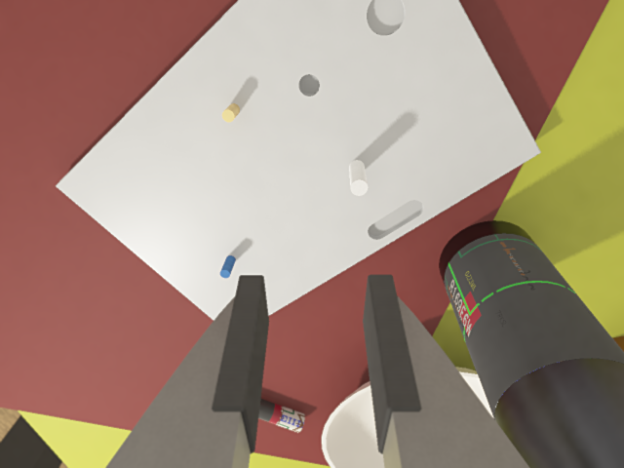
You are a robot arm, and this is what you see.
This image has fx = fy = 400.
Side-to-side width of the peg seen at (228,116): 0.2 in
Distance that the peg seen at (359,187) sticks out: 1.0 in
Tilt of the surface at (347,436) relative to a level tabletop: 41°
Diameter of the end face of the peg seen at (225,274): 0.2 in
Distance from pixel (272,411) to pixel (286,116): 9.1 in
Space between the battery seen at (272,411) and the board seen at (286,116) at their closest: 2.7 in
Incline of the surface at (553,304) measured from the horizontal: 90°
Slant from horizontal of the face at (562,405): 88°
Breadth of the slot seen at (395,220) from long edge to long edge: 0.4 in
